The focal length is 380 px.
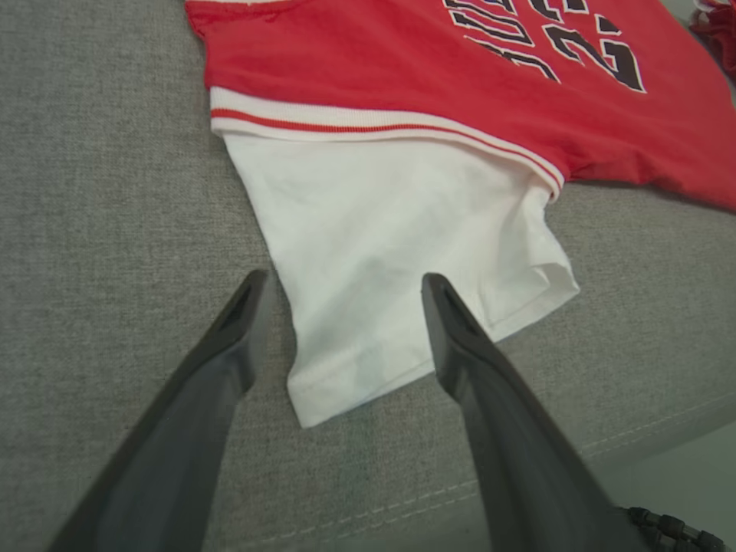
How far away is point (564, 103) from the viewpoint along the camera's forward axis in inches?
7.74

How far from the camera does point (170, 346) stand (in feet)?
0.35

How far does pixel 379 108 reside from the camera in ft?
0.50

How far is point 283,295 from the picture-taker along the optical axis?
0.12 meters

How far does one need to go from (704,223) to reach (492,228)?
0.519 feet

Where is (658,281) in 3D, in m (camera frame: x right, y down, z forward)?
(0.146, 0.003, 0.197)

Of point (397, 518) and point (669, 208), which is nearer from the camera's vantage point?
point (397, 518)

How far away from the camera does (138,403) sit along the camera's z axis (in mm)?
102

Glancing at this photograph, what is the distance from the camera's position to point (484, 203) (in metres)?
0.17

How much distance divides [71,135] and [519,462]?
150mm

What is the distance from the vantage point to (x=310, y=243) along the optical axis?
129 millimetres

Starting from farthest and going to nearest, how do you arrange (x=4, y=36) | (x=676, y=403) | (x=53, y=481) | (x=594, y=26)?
(x=594, y=26), (x=676, y=403), (x=4, y=36), (x=53, y=481)

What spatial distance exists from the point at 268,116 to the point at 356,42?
5.7 centimetres

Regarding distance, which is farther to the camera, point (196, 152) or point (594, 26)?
point (594, 26)

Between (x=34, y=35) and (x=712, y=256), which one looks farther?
(x=712, y=256)

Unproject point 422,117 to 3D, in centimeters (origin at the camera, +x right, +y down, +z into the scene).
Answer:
(2.3, -6.7, 15.9)

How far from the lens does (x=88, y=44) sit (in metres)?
0.12

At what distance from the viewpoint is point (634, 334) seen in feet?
0.60

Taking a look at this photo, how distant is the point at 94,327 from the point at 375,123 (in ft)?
0.40

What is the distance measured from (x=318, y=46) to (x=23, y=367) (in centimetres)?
15.2

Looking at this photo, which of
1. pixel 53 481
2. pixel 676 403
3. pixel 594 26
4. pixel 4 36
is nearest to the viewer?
pixel 53 481

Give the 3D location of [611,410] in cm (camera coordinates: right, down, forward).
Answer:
(10.7, 5.9, 17.3)

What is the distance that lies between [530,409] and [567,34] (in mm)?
263
